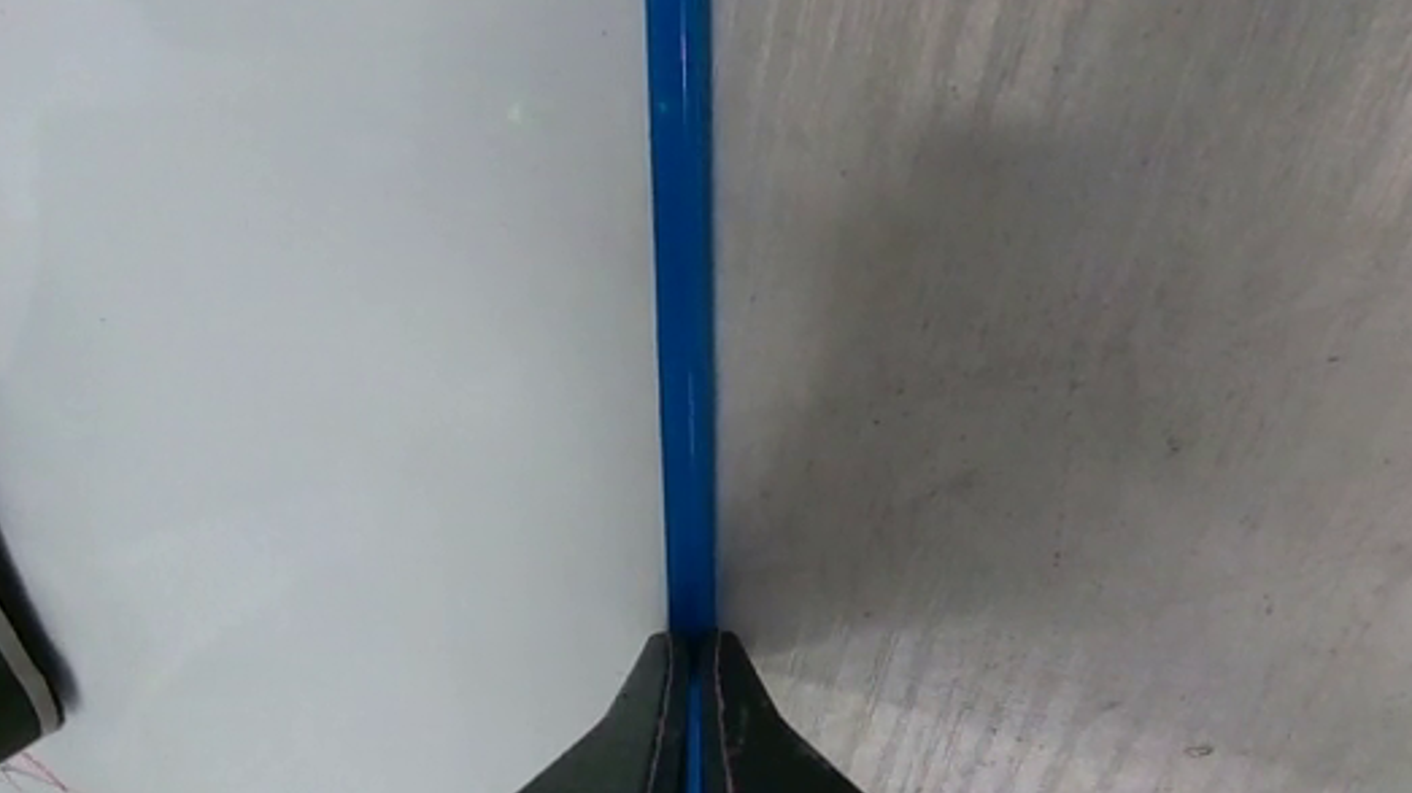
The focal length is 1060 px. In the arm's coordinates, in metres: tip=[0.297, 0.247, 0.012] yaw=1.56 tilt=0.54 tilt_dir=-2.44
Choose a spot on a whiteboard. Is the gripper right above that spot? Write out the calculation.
Whiteboard: at (244, 184)
Where the gripper would land: (709, 641)
Offset right in the picture ≈ -0.071 m
Offset up in the picture ≈ 0.060 m
Picture right, in the arm's axes = (cos(yaw), sin(yaw)) = (cos(1.56), sin(1.56)) = (0.011, 1.000)
Picture up, in the arm's axes = (-sin(yaw), cos(yaw)) = (-1.000, 0.011)
Move = offset right * picture right + offset up * picture up = -0.071 * (0.011, 1.000) + 0.060 * (-1.000, 0.011) = (-0.061, -0.070) m
Goal = tip + move = (0.297, 0.247) + (-0.061, -0.070) = (0.236, 0.177) m
Distance to move = sqrt((-0.061)^2 + (-0.070)^2) = 0.093 m
Lined up (within 0.02 m)? 0.093 >= 0.02, so no
